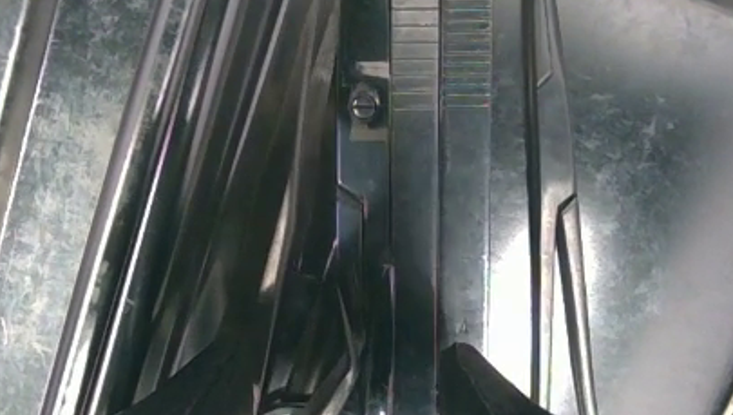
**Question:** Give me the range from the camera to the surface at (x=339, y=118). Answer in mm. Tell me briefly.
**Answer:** The camera is separated from the surface at (x=339, y=118) by 149 mm.

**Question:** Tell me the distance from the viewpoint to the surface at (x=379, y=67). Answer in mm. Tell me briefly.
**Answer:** The surface at (x=379, y=67) is at a depth of 147 mm.

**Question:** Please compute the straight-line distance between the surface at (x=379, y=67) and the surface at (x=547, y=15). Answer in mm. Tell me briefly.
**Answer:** The estimated distance from the surface at (x=547, y=15) to the surface at (x=379, y=67) is 34 mm.

